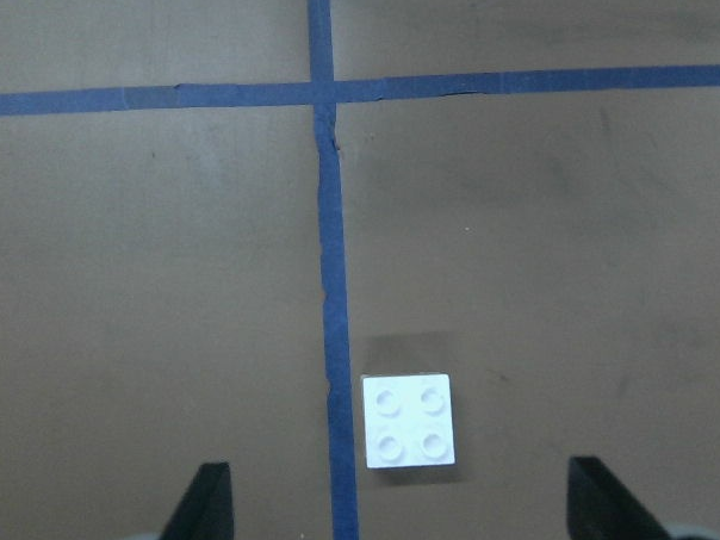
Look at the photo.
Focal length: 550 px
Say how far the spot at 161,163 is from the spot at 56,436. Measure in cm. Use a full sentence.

The real-world distance between the spot at 161,163 and the spot at 56,436 is approximately 11.7 centimetres.

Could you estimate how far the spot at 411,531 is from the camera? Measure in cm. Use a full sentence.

Looking through the camera, the spot at 411,531 is about 21.4 centimetres away.

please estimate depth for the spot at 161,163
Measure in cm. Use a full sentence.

The photo places the spot at 161,163 at a depth of 23.2 centimetres.

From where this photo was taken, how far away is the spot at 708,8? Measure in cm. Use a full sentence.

The spot at 708,8 lies at roughly 24.7 centimetres from the camera.

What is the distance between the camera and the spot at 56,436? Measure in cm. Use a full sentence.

The spot at 56,436 has a depth from the camera of 21.6 centimetres.

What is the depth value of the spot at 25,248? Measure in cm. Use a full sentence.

Measured from the camera, the spot at 25,248 is 22.6 centimetres away.

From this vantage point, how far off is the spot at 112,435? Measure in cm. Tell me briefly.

The depth of the spot at 112,435 is 21.6 centimetres.

